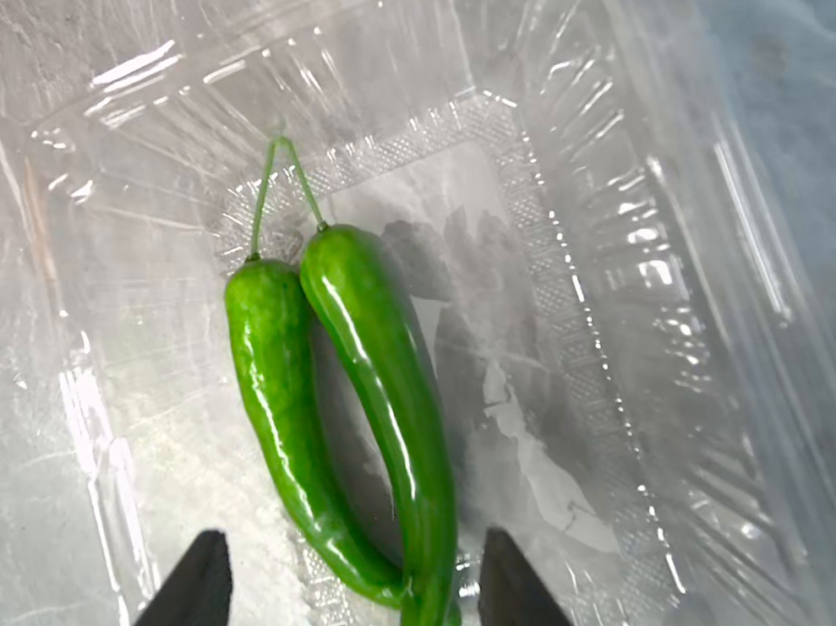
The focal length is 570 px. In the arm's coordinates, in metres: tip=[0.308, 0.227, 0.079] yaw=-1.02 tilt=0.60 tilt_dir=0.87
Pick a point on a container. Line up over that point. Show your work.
Container: at (506, 124)
Where the gripper would land: (397, 471)
Gap right in the picture ≈ 0.030 m
Gap up in the picture ≈ 0.087 m
Picture right, in the arm's axes = (cos(yaw), sin(yaw)) = (cos(-1.02), sin(-1.02)) = (0.523, -0.852)
Picture up, in the arm's axes = (-sin(yaw), cos(yaw)) = (0.852, 0.523)
Move = gap right × picture right + gap up × picture up = 0.030 × (0.523, -0.852) + 0.087 × (0.852, 0.523) = (0.090, 0.020) m
Target = tip + move = (0.308, 0.227) + (0.090, 0.020) = (0.398, 0.247) m
Length of the move = √(0.090² + 0.020²) = 0.092 m
Already lined up (within 0.02 m)? 0.092 ≥ 0.02, so no
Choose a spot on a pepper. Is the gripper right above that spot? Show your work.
Pepper: at (348, 285)
Where the gripper would land: (397, 471)
Gap right in the picture ≈ -0.012 m
Gap up in the picture ≈ 0.044 m
Picture right, in the arm's axes = (cos(yaw), sin(yaw)) = (cos(-1.02), sin(-1.02)) = (0.523, -0.852)
Picture up, in the arm's axes = (-sin(yaw), cos(yaw)) = (0.852, 0.523)
Move = gap right × picture right + gap up × picture up = -0.012 × (0.523, -0.852) + 0.044 × (0.852, 0.523) = (0.031, 0.033) m
Target = tip + move = (0.308, 0.227) + (0.031, 0.033) = (0.339, 0.260) m
Length of the move = √(0.031² + 0.033²) = 0.045 m
Lined up (within 0.02 m)? 0.045 ≥ 0.02, so no
